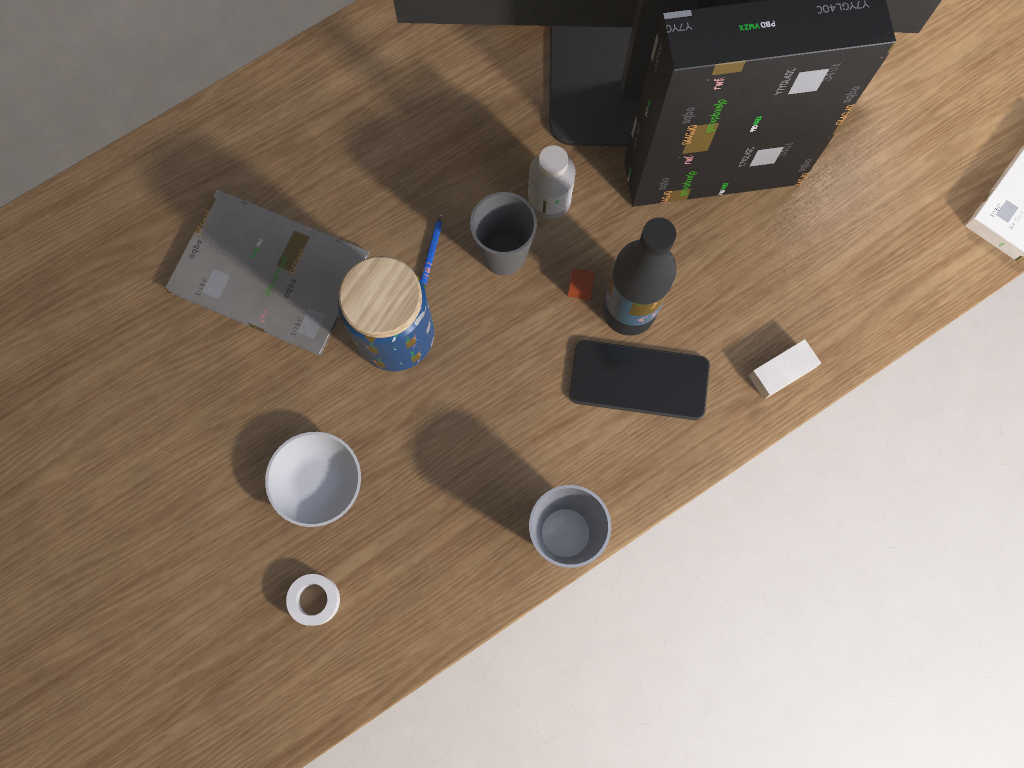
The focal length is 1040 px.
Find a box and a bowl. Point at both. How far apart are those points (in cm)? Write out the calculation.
Box: pixel (750, 94), depth ~ 94.1 cm
Bowl: pixel (313, 479), depth ~ 109.5 cm
Offset in the image plane ~ 56.1 cm
Depth offset = 109.5 - 94.1 = 15.4 cm
Straight-line distance = sqrt(offset in the image plane**2 + depth offset**2) = sqrt(56.1**2 + 15.4**2) = 58.2 cm
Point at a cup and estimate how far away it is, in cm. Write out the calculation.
Pixel: (503, 231)
Edge pixels: (491, 194), (521, 266)
Size in the image = sqrt((521 - 491)**2 + (266 - 194)**2) = 78 px
Physical size ~ 8.2 cm
Distance from the camera = focal length * physical size / size in the image = 1040 * 8.2 / 78 = 109.3 cm
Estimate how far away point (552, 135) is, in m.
1.19
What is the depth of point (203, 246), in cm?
114.5
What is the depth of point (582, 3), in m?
1.05
